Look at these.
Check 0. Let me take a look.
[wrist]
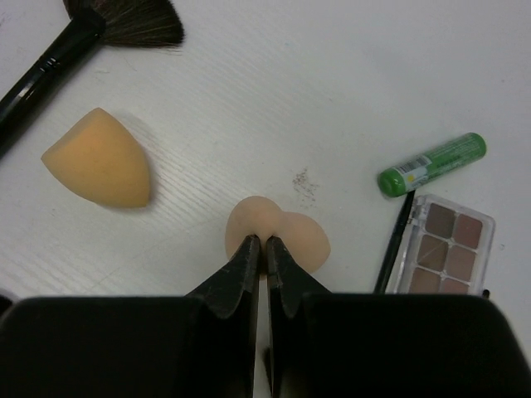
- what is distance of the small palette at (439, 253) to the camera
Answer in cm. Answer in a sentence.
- It's roughly 20.4 cm from the lens.
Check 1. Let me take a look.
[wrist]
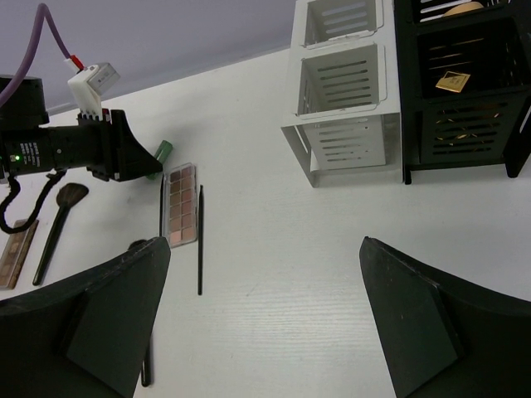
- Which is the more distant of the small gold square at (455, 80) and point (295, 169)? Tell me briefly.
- Farther: point (295, 169)
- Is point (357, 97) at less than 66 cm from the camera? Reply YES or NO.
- YES.
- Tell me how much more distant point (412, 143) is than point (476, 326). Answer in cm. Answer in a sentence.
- It's 25.1 cm deeper.
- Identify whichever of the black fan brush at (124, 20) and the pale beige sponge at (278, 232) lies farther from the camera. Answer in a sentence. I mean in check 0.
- I think the black fan brush.
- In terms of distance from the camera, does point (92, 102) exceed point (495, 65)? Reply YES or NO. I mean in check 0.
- NO.
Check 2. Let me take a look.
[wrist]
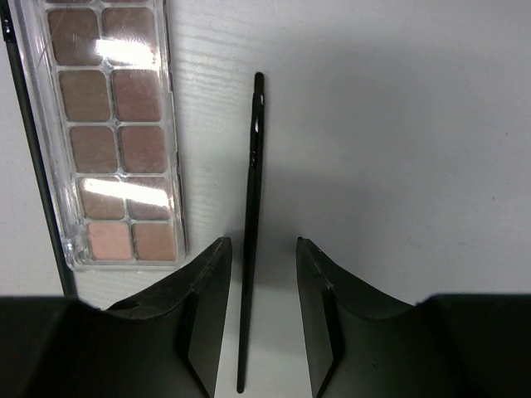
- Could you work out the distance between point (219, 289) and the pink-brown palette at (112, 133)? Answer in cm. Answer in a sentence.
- My estimate is 7.6 cm.
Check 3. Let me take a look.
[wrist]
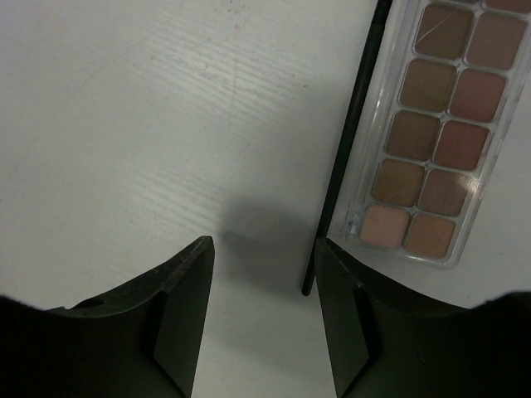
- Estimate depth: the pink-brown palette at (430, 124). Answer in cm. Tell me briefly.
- Roughly 14.0 cm.
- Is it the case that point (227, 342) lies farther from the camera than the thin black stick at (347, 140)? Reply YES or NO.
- YES.
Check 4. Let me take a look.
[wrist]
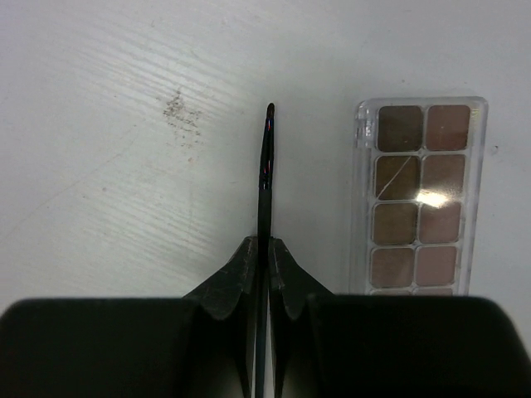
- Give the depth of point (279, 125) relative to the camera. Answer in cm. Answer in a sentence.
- Point (279, 125) sits about 13.9 cm away.
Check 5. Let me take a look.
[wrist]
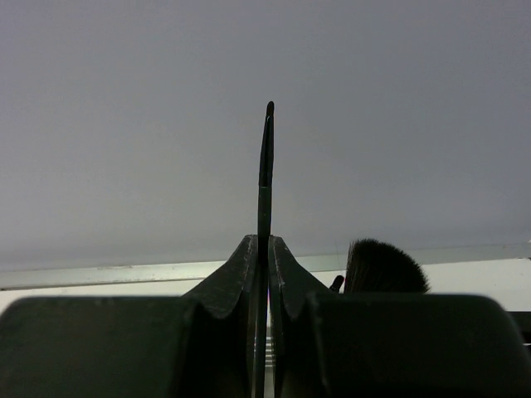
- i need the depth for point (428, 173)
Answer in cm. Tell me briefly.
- 28.2 cm or so.
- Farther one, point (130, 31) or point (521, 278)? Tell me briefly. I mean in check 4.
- Probably point (521, 278).
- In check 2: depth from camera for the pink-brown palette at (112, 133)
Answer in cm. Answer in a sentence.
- It's roughly 13.2 cm from the lens.
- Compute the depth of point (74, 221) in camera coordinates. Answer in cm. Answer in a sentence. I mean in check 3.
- The camera is 17.0 cm from point (74, 221).
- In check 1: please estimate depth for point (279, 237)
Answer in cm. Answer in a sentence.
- I'd estimate 40.5 cm.
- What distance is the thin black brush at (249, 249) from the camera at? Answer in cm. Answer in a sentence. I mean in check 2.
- It's about 14.9 cm away.
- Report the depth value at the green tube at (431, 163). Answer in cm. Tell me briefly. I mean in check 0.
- Roughly 19.9 cm.
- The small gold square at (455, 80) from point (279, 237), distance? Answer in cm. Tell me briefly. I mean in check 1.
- Around 24.6 cm, point to point.
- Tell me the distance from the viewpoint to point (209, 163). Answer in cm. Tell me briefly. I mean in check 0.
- Estimated at 18.9 cm.
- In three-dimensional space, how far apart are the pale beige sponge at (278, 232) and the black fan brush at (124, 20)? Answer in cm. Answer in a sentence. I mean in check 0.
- I get 14.9 cm.
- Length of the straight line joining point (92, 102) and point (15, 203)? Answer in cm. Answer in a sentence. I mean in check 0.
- I get 6.7 cm.
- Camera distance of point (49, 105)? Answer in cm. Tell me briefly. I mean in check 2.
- About 13.1 cm.
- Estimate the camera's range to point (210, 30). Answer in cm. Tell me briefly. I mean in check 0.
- Roughly 19.7 cm.
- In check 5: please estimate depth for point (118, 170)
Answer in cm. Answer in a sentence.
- It's roughly 27.9 cm from the lens.
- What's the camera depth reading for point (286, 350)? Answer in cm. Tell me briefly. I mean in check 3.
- 17.5 cm or so.
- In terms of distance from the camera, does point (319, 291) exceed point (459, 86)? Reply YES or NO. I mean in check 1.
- YES.
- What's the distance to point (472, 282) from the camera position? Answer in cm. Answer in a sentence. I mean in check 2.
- It's roughly 15.4 cm from the lens.
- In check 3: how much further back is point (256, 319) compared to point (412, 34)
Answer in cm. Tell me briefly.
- About 3.8 cm further away.
